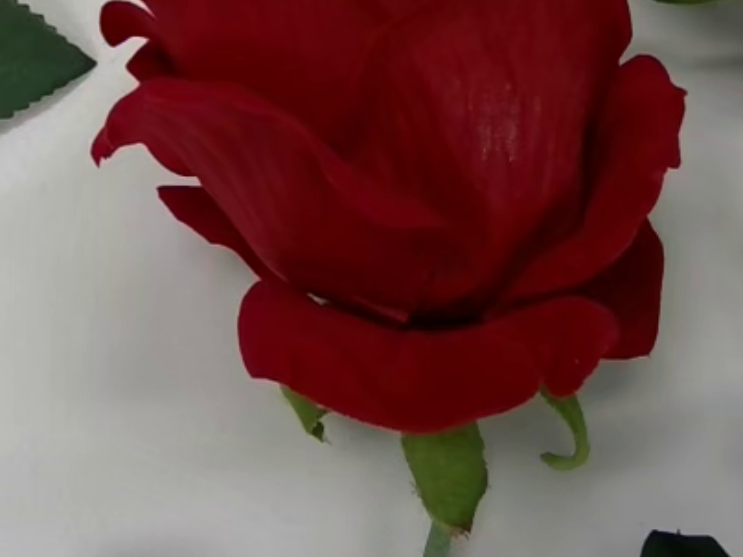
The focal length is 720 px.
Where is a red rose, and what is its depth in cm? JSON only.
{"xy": [403, 199], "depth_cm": 8.7}
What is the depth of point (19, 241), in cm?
15.0
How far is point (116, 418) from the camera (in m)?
0.145
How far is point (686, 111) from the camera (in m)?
0.145
